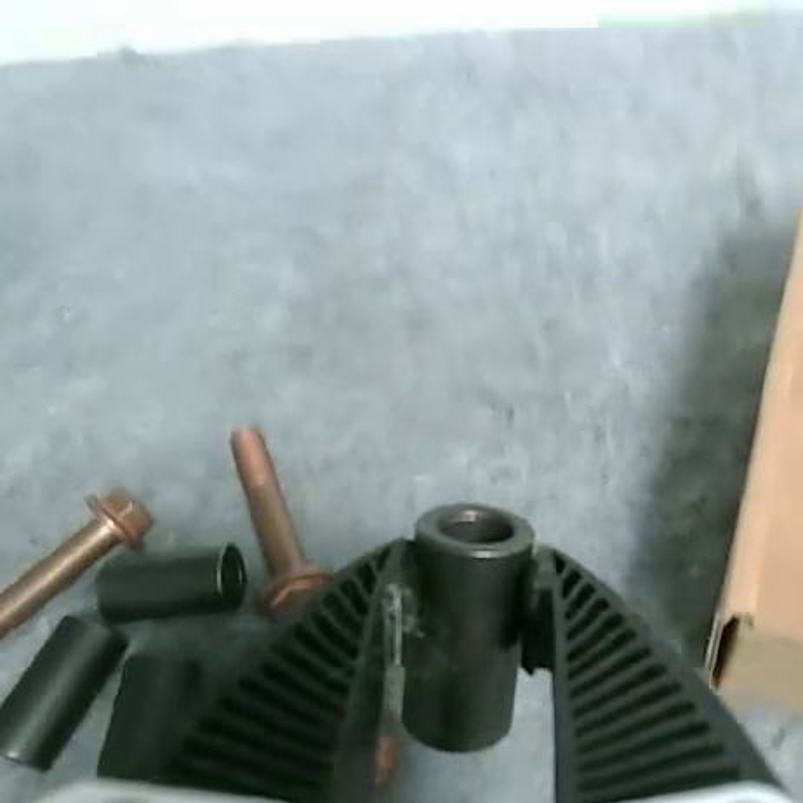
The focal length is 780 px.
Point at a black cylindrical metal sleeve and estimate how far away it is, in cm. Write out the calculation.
Position in the image: (461, 649)
Opposite edges: (445, 749), (478, 504)
Span in the image = sqrt((478 - 445)^2 + (749 - 504)^2) = 247 px
Physical span: about 4.0 cm
Depth = focal length * physical span / span in the image = 780 * 4.0 / 247 = 12.6 cm
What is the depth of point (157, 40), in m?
0.421
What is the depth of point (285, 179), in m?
0.336
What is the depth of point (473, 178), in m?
0.324
